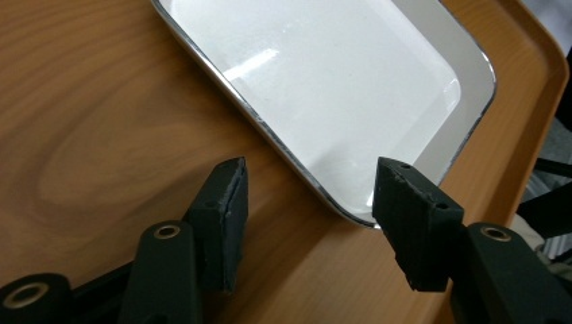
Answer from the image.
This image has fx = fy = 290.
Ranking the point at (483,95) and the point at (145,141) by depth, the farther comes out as the point at (483,95).
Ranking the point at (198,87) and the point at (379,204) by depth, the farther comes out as the point at (198,87).
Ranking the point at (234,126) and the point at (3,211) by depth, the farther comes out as the point at (234,126).
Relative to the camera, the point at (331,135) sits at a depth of 14.3 cm.
